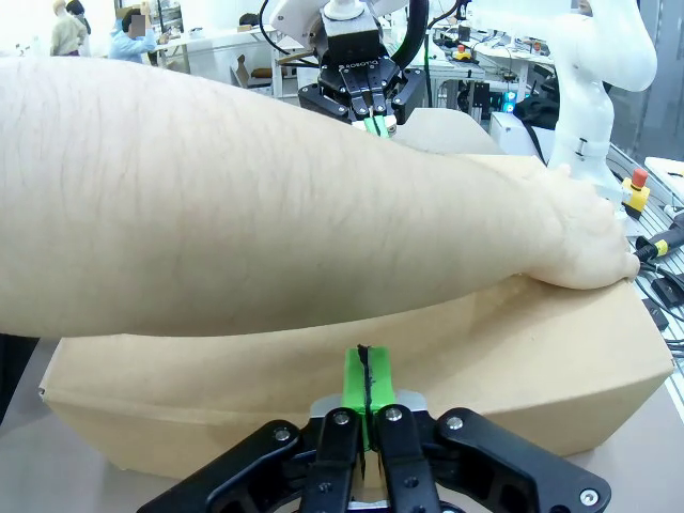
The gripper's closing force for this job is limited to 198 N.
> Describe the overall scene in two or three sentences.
A bare human arm reaches across a large brown cardboard box on a table, with the hand resting at the right side. A black gripper with green fingertips is in the foreground, and another robot gripper and a white robot arm are behind the box. The background is a bright lab or workshop with cluttered desks and a few figures at the upper left.
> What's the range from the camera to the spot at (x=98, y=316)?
3.8 inches or so.
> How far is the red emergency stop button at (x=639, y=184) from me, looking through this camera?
26.0 inches or so.
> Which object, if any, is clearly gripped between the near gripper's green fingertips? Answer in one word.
Nothing
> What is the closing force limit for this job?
198 N
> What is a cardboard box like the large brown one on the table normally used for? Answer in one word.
Storage
